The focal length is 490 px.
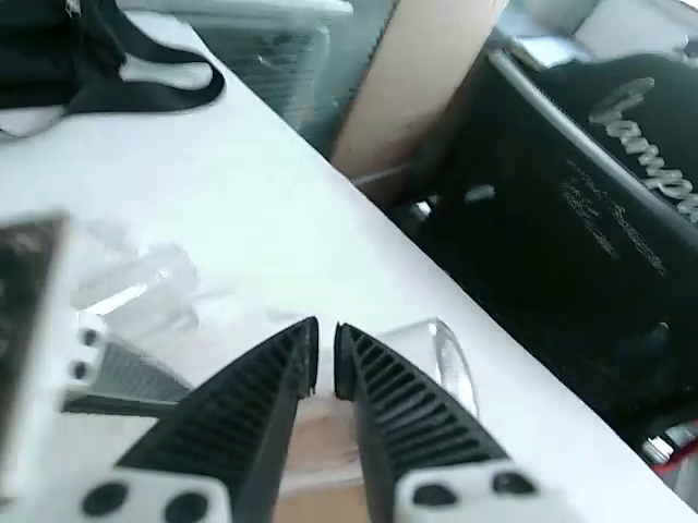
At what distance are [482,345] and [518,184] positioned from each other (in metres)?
0.270

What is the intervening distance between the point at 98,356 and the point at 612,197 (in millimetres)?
566

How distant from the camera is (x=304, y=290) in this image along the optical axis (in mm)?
450

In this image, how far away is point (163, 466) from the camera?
0.079 m

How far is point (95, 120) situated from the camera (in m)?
0.495

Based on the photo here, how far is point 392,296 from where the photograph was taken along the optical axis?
0.490m

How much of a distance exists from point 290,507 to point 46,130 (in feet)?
1.307

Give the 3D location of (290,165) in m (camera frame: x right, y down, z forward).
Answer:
(-0.079, -0.114, 0.577)

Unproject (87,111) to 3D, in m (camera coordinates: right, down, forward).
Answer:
(-0.270, -0.150, 0.494)

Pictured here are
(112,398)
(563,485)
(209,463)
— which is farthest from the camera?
(563,485)

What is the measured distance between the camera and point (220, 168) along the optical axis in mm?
522

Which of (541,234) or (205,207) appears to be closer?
(205,207)

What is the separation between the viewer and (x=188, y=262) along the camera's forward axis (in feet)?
1.373

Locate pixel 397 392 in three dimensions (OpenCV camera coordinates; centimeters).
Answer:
(0.8, 2.8, 10.4)

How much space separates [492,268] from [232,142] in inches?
16.56

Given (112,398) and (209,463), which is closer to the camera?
(209,463)

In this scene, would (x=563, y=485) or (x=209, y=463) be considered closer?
(x=209, y=463)

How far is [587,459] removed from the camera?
447mm

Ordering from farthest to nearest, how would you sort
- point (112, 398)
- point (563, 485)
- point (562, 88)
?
point (562, 88)
point (563, 485)
point (112, 398)

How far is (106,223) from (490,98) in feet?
1.602

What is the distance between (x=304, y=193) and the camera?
550 millimetres

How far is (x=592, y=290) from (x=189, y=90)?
55.8 cm

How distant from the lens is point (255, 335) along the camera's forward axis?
0.397m
